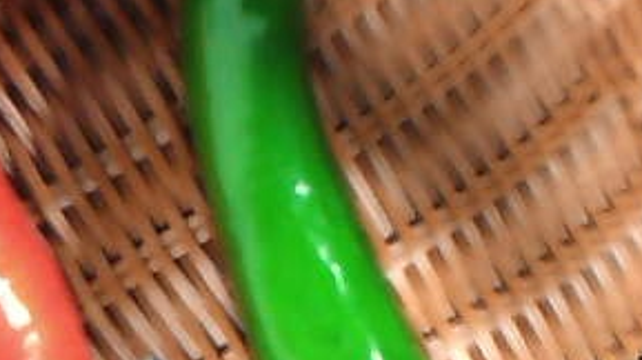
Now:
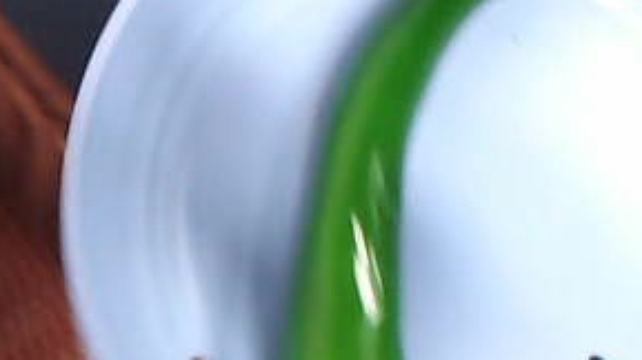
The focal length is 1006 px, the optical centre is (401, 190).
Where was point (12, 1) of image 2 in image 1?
out of view
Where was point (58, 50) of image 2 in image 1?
out of view
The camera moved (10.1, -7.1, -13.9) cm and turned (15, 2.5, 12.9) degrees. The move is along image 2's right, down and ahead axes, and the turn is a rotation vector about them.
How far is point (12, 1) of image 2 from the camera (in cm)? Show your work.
Match in image 1: out of view, so can't triangulate
Estimated depth ≈ 38.0 cm
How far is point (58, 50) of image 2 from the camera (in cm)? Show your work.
Match in image 1: out of view, so can't triangulate
Estimated depth ≈ 37.5 cm
